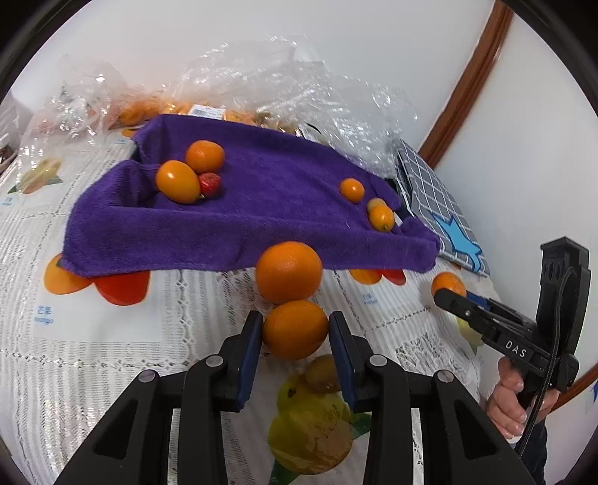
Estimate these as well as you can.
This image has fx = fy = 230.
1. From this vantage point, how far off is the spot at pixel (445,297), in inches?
7.0 inches
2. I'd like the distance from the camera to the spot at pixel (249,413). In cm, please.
9.7 centimetres
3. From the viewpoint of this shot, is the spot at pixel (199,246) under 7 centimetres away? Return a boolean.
false
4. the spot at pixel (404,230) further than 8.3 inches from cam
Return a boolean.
true
